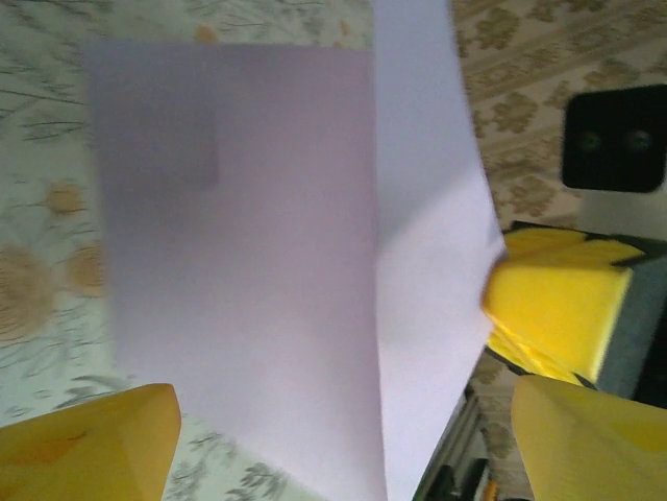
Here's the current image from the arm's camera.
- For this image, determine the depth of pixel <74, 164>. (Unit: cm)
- 20.8 cm.
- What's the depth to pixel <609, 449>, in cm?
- 6.1 cm.
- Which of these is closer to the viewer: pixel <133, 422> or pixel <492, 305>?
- Pixel <133, 422>.
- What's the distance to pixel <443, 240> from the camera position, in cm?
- 11.1 cm.
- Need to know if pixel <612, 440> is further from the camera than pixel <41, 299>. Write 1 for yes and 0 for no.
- 0
